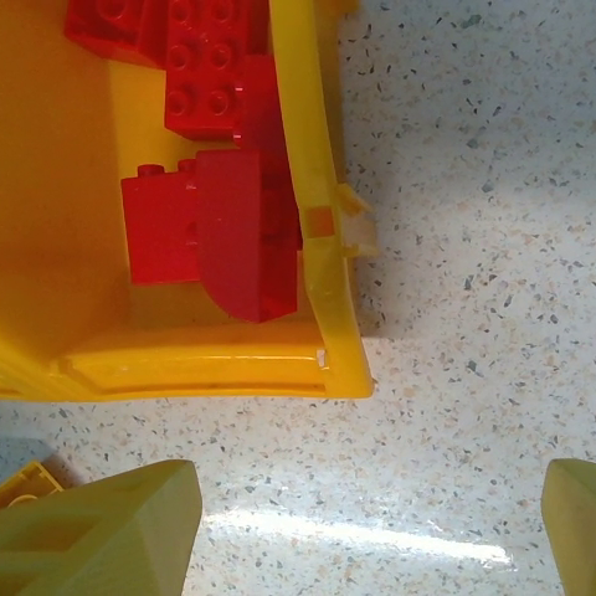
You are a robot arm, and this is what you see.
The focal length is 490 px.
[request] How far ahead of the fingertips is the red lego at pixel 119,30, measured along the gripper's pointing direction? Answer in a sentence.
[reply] Projected onto the approach axis, the distance from the fingertips to the red lego at pixel 119,30 comes to 0.138m.
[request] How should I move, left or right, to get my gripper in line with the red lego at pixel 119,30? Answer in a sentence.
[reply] With respect to the fingers, the red lego at pixel 119,30 is located on the left.
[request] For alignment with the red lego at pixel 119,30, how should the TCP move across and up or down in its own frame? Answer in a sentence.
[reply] To line the gripper up with the red lego at pixel 119,30 in its own frame, it should move 0.093m to the left and 0.084m up.
